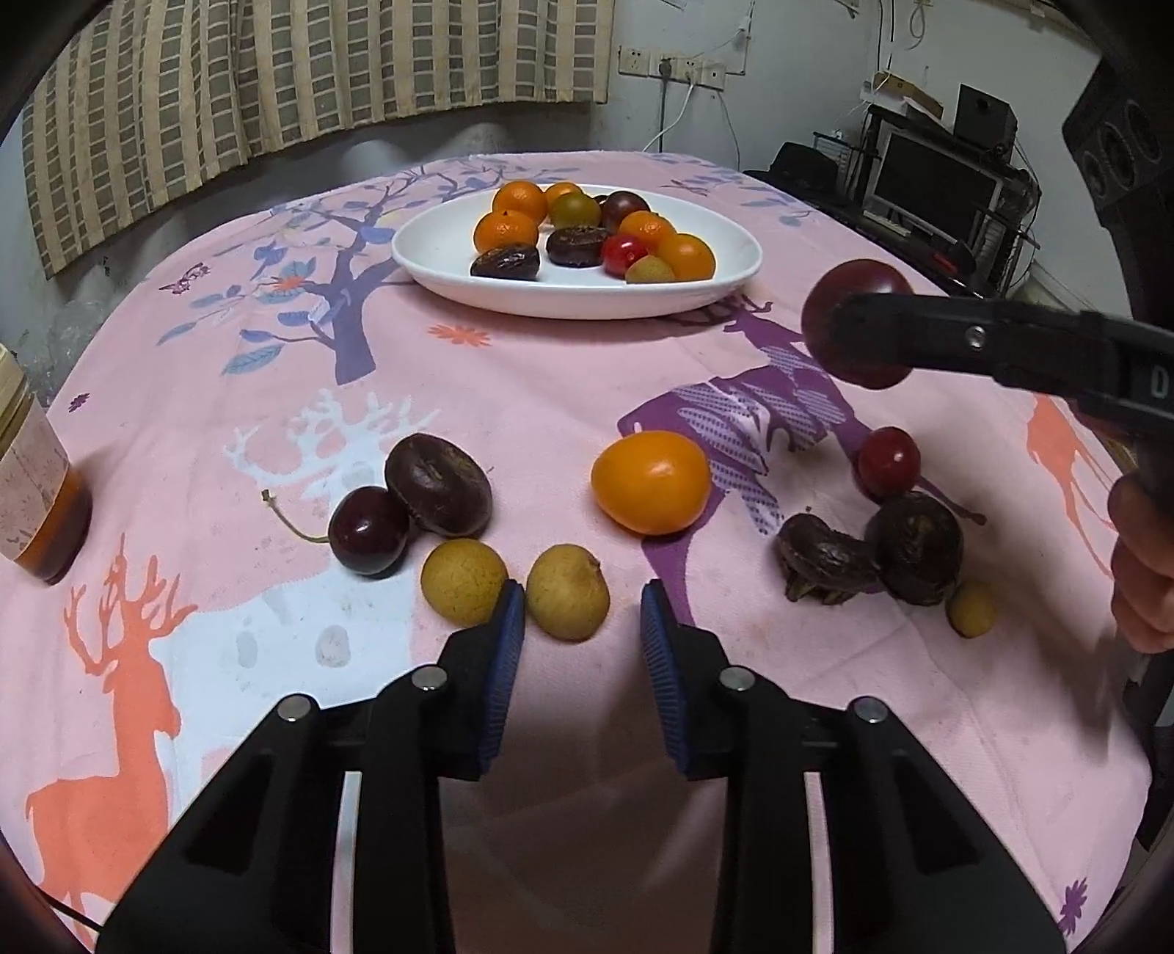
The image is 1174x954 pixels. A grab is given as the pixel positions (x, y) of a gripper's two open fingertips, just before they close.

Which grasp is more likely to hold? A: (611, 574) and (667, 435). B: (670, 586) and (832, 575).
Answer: A

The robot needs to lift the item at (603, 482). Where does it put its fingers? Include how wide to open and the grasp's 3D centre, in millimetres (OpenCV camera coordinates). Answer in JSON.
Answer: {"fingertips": [[560, 501], [730, 507]], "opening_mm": 59, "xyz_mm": [22, 7, 151]}

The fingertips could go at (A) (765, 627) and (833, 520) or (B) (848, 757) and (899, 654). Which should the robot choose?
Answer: A

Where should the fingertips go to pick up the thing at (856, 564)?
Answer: [[772, 629], [842, 528]]

